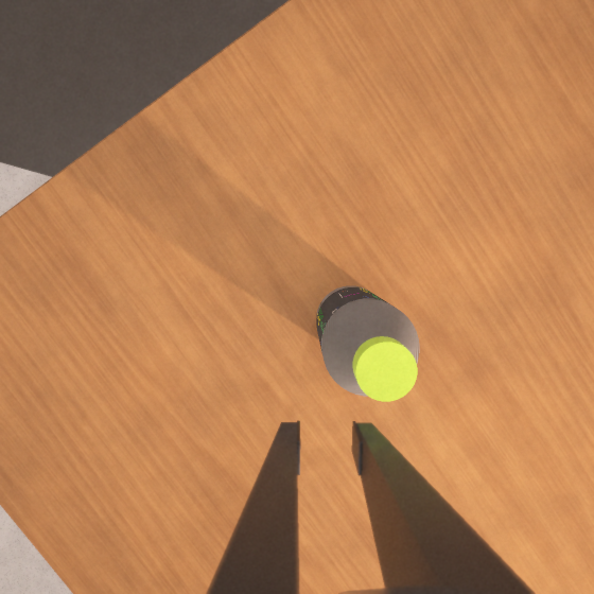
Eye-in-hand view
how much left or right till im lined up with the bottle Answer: Maybe 27 mm to the right.
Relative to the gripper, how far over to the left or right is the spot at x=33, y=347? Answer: Something like 232 mm to the left.
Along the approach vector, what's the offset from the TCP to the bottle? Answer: Roughly 83 mm.
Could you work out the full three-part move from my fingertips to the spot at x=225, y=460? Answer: Estimate: 71 mm to the left, 129 mm down and 229 mm forward.
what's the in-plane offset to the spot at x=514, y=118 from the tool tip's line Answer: Go 165 mm to the right and 158 mm up.
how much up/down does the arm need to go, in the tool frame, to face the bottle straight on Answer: Around 9 mm up, I think.
